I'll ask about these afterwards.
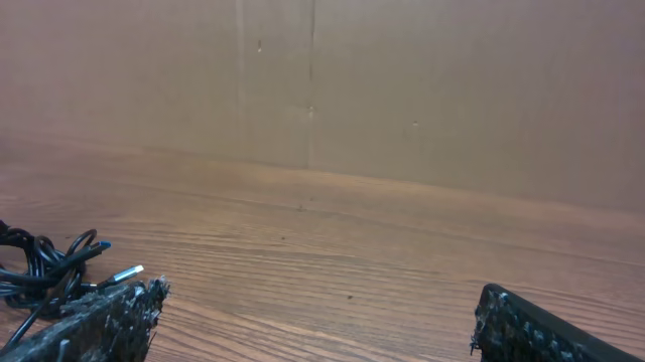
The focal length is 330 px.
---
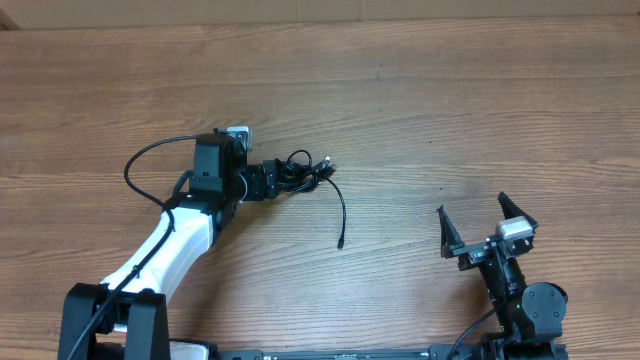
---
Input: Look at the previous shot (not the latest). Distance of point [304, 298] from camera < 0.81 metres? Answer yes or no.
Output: Yes.
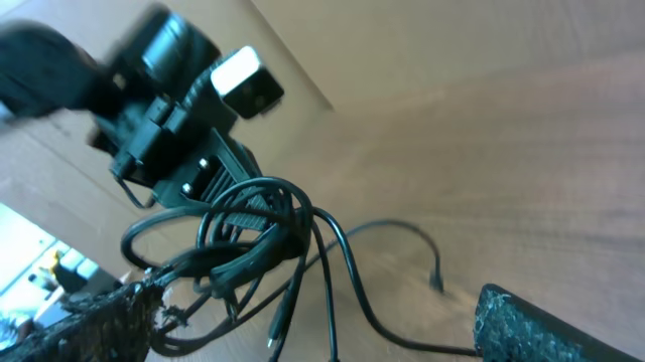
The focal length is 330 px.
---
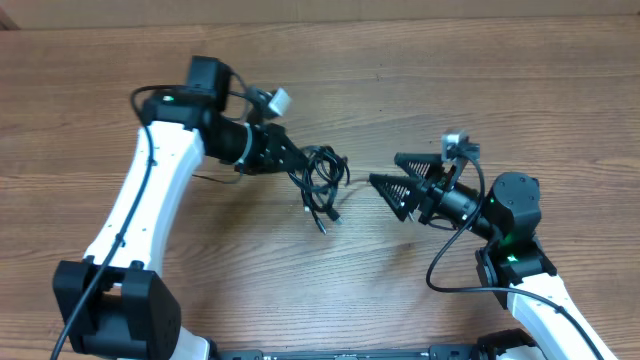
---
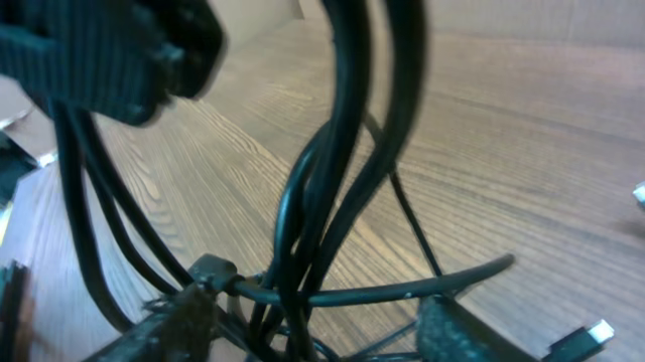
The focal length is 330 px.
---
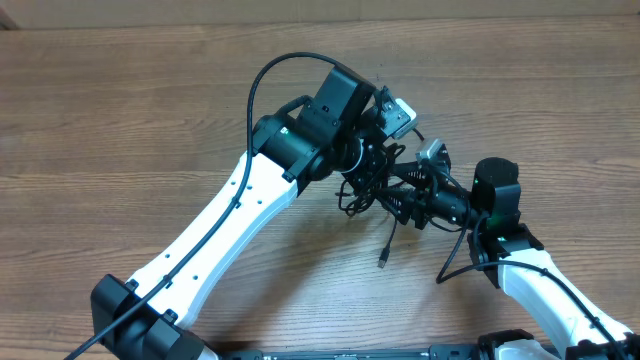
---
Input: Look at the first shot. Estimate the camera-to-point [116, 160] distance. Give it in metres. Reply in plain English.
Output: 0.665 metres.
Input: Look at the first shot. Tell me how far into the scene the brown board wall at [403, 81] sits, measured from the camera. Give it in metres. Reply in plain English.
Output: Looks like 0.558 metres.
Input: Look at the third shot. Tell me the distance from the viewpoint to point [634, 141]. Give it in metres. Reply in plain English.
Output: Point [634, 141] sits about 0.318 metres away.
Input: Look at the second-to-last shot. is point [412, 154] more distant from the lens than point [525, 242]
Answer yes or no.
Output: Yes.
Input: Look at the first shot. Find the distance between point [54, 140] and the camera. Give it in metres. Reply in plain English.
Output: Point [54, 140] sits about 0.763 metres away.
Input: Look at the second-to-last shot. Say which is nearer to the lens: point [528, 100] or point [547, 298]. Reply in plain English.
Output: That would be point [547, 298].
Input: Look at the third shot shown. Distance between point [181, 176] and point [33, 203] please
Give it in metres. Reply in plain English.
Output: Looks like 0.748 metres.
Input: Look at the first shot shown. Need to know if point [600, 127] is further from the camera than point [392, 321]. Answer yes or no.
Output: Yes.
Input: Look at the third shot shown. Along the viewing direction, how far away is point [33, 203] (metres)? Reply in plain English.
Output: Maybe 0.732 metres.
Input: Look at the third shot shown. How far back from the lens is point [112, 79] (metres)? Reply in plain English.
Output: I'd estimate 0.264 metres.
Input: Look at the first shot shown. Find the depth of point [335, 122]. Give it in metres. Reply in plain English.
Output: Depth: 0.612 metres.
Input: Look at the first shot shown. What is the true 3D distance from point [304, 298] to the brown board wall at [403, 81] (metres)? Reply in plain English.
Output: That's roughly 0.398 metres.
